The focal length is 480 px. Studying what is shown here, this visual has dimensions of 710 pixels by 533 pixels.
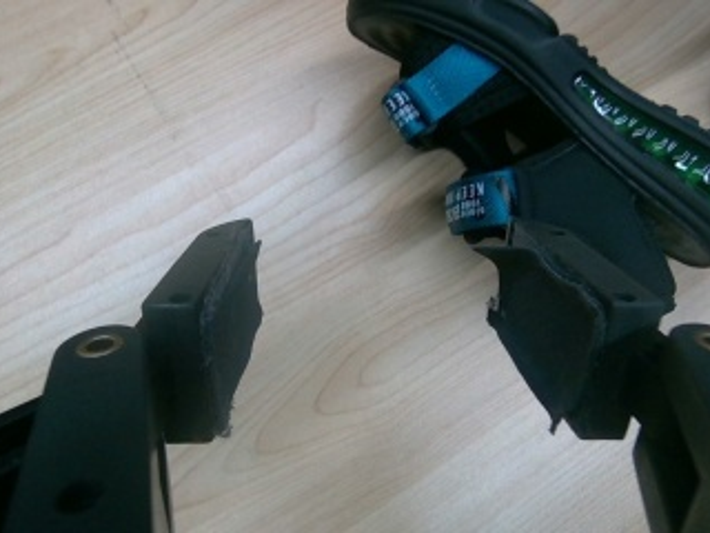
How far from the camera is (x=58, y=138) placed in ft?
0.77

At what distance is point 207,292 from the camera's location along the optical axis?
0.263ft

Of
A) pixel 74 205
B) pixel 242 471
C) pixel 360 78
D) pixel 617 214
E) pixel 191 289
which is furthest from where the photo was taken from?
pixel 360 78

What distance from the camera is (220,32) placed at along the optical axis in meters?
0.25

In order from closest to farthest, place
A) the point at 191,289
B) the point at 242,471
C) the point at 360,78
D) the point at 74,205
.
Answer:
the point at 191,289 < the point at 242,471 < the point at 74,205 < the point at 360,78

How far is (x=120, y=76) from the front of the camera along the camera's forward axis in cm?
24.3

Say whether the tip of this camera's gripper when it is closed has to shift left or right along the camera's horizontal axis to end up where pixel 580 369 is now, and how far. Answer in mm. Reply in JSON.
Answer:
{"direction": "right", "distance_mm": 35}

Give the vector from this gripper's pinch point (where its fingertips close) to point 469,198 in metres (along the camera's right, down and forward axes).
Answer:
(0.039, -0.021, 0.072)

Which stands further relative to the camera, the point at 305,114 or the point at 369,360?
the point at 305,114

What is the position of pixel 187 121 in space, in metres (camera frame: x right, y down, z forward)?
(-0.084, -0.073, 0.239)

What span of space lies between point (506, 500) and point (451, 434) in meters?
0.04

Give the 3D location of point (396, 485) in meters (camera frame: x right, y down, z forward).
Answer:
(0.017, 0.091, 0.201)

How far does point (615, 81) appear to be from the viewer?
0.554ft

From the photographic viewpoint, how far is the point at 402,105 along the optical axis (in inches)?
7.35

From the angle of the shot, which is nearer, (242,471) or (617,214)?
(617,214)

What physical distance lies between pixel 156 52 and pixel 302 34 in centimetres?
7.7

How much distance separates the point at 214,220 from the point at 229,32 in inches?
4.17

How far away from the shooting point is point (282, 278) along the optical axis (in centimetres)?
22.1

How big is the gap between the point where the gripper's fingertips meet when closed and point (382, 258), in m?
0.12

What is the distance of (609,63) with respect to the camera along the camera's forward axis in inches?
10.17

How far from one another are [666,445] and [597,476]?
0.16 metres

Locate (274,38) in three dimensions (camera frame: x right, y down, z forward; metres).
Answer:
(-0.043, -0.120, 0.253)

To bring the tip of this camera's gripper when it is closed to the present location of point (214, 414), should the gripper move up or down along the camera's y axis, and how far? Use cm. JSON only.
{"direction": "down", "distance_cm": 2.9}

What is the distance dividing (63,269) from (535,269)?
208 mm

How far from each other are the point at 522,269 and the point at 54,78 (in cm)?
25.3

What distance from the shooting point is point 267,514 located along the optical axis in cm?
19.6

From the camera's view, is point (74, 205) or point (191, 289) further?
point (74, 205)
